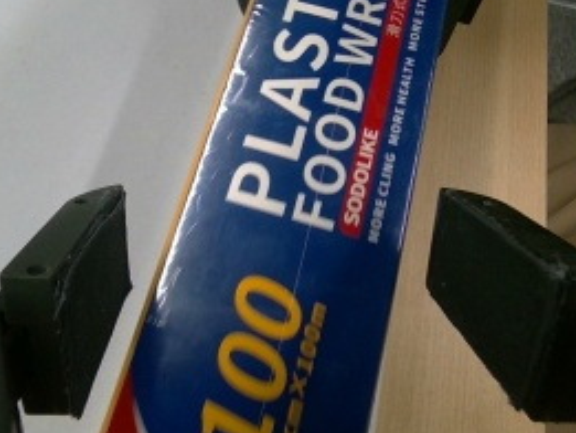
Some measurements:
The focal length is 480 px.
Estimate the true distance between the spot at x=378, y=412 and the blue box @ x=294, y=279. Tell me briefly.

About 11.7 centimeters.

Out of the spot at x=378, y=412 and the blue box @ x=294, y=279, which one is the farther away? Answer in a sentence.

That would be the spot at x=378, y=412.

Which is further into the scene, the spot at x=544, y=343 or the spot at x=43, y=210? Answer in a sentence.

It would be the spot at x=43, y=210.

